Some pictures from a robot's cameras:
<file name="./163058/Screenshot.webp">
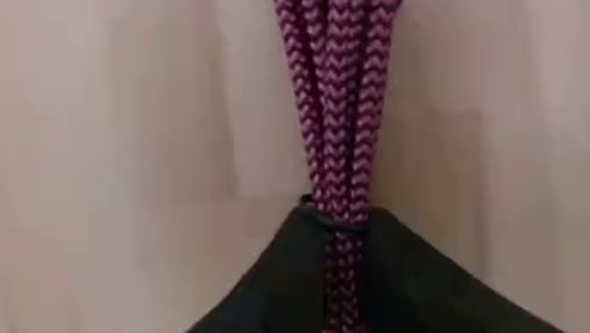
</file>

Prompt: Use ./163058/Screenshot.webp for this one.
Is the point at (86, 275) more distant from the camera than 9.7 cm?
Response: yes

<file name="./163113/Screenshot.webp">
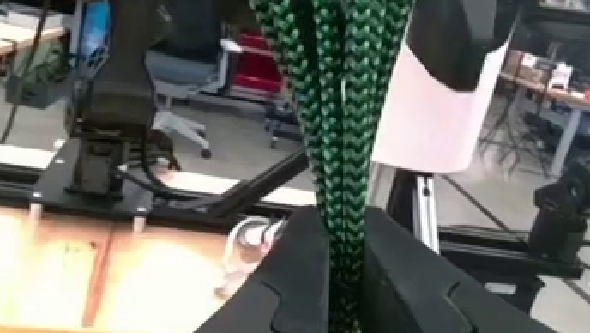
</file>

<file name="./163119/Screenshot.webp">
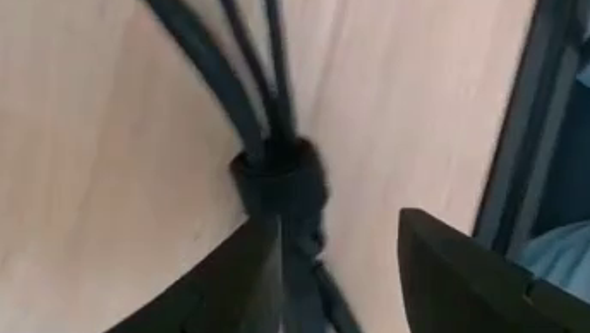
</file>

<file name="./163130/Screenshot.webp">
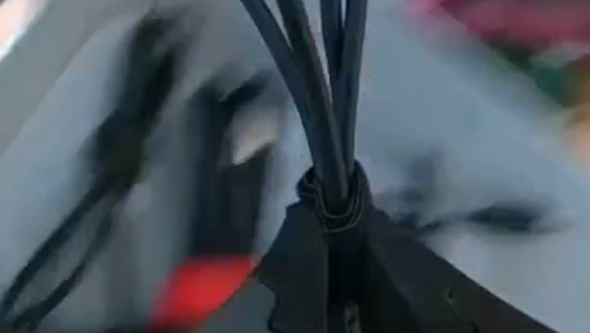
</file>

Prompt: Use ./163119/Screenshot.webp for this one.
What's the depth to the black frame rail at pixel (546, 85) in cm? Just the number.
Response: 16.7

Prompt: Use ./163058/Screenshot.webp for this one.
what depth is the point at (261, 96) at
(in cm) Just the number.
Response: 11.2

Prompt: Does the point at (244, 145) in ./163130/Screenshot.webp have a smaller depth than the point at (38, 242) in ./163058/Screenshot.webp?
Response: no

